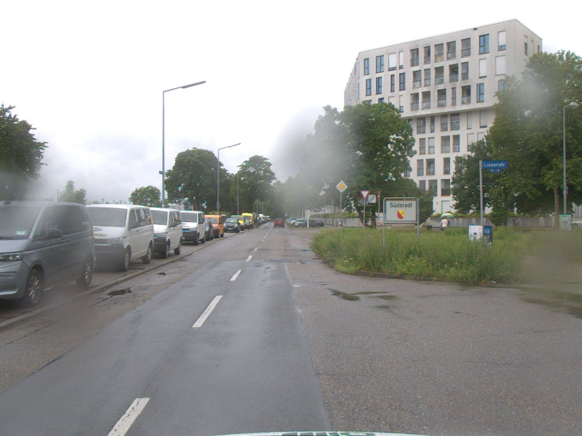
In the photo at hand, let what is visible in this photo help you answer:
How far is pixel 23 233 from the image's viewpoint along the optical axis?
35.7 ft

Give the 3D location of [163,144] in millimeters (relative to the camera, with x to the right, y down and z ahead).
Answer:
(-7100, -3921, 32666)

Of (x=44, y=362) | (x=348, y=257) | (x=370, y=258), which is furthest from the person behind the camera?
(x=348, y=257)

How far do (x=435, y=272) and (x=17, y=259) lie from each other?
9.70 m

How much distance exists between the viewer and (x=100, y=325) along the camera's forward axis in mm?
8799

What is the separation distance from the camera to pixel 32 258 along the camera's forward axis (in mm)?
10588

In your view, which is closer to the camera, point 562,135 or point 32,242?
point 32,242

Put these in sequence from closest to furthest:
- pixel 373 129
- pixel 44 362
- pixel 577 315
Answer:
1. pixel 44 362
2. pixel 577 315
3. pixel 373 129

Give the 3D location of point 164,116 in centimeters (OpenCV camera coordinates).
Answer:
(-708, -542, 3283)

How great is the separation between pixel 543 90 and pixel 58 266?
53.6 m

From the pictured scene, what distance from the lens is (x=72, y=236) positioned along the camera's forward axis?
1274 cm

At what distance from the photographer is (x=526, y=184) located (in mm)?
54736

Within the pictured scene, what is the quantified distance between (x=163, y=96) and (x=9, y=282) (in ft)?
79.2

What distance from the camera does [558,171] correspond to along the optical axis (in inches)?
2022

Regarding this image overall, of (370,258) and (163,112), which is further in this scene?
(163,112)

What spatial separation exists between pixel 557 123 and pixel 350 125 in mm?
18272

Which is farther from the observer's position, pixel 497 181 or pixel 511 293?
pixel 497 181

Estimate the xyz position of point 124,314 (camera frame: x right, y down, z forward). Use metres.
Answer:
(-2.76, 1.53, 9.78)

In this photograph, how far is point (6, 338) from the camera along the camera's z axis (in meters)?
8.12

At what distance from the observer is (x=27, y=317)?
9862 millimetres

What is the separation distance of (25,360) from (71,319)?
2861mm

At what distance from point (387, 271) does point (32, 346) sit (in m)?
10.2

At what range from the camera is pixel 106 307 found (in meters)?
10.8
